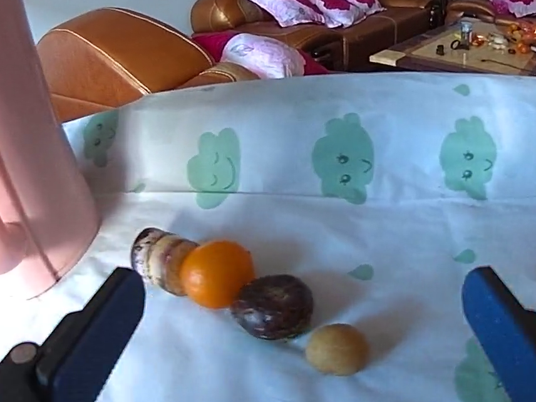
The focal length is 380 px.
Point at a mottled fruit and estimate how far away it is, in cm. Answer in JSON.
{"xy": [156, 256], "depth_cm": 18.9}
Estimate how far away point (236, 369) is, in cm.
15.7
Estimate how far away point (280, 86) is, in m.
0.296
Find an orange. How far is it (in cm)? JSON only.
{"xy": [218, 273], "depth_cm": 18.0}
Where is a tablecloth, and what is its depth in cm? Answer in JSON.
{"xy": [407, 234], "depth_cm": 22.8}
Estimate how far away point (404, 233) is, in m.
0.230
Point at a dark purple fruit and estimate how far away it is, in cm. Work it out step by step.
Pixel: (272, 307)
Edge pixels: (230, 307), (314, 307)
Apparent size = 314 - 230 = 84 px
Physical size ~ 3.9 cm
Depth = focal length * physical size / apparent size = 380 * 3.9 / 84 = 17.6 cm
